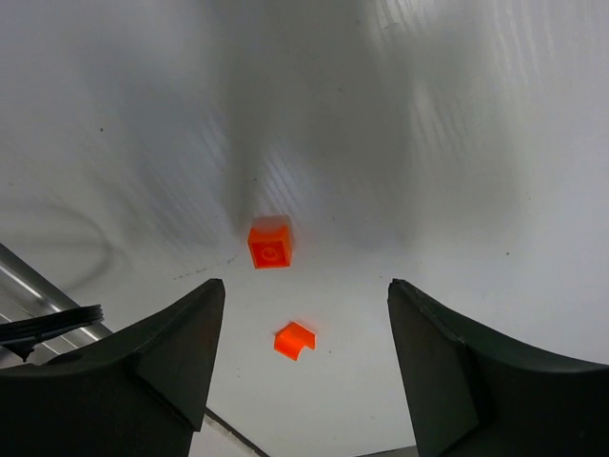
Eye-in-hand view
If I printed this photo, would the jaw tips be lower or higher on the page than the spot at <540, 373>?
higher
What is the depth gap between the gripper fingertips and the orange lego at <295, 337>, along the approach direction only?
roughly 0.8 cm
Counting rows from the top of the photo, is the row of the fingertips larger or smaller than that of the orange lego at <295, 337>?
smaller
